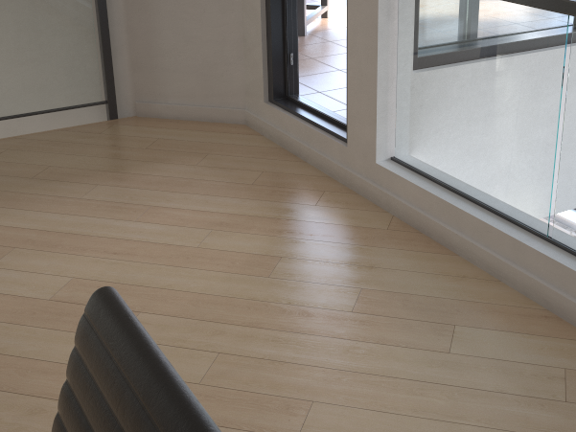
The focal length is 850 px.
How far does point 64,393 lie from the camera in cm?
131

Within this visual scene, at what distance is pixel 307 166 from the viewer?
4464mm

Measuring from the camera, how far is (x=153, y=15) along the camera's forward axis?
16.5 feet

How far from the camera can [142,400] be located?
3.53 feet

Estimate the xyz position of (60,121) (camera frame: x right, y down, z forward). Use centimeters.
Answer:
(-146, -61, 550)

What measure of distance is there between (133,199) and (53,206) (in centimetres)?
37

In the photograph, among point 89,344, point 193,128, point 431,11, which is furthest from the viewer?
point 193,128

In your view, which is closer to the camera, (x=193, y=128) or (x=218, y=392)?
(x=218, y=392)

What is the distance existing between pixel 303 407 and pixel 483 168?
52.0 inches

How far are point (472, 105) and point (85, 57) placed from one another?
2.63m

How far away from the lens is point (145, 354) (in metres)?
1.12

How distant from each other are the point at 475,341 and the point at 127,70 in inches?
123

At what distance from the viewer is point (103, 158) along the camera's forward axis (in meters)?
4.64

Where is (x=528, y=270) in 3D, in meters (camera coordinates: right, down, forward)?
(0.90, 0.20, 3.15)

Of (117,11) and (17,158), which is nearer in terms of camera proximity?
(17,158)

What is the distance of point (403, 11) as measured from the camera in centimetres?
363

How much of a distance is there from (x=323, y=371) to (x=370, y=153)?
1.44 metres

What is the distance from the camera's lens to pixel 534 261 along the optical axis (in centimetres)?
311

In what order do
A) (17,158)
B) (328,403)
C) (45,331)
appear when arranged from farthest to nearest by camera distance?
(17,158)
(45,331)
(328,403)

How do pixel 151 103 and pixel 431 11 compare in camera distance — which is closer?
pixel 431 11

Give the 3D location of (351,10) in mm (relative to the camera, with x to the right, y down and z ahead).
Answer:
(288, -941, 3827)

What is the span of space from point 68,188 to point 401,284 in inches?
73.0

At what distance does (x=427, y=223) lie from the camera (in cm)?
364
